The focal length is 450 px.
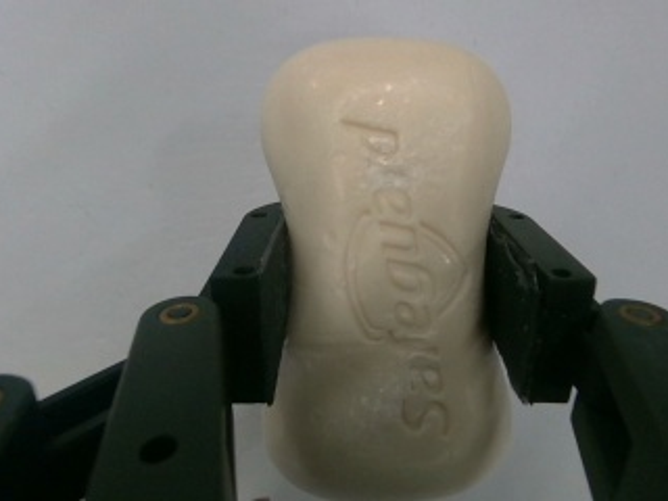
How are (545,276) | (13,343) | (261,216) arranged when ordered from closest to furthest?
(545,276) < (261,216) < (13,343)

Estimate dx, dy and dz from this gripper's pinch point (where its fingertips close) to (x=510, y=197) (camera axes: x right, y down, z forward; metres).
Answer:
(0.047, -0.013, 0.036)

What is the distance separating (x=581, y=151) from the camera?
0.145 m

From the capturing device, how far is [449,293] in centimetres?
7.5

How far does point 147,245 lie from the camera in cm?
13.9

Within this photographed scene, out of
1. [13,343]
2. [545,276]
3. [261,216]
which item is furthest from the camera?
[13,343]

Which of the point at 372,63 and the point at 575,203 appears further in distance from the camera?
the point at 575,203

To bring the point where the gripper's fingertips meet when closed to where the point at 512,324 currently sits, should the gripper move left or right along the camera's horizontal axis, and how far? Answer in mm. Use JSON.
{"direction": "right", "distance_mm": 22}

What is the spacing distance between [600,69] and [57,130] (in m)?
0.175

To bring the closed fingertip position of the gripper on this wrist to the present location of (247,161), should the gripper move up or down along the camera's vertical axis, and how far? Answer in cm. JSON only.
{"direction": "up", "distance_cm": 2.3}

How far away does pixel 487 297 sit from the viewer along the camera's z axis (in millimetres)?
89

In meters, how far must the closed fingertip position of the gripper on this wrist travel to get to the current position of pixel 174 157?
0.072

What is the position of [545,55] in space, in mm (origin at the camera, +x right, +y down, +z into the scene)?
(71, -65, 147)

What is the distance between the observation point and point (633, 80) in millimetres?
147

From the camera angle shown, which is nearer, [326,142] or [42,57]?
[326,142]

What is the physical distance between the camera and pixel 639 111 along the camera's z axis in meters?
0.147

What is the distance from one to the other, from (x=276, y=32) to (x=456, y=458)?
0.132 metres

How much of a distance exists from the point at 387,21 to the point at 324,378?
0.120 meters

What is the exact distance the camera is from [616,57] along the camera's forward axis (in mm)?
147

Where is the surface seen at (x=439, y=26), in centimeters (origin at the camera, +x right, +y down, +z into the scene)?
(3.5, -7.3, 14.6)

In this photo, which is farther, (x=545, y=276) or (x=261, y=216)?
(x=261, y=216)

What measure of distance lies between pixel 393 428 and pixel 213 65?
0.398 ft

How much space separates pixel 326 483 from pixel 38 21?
0.157 m

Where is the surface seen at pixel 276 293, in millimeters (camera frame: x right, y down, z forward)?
(-10, 8, 81)

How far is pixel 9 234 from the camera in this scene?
0.455 feet

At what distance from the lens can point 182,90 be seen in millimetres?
143
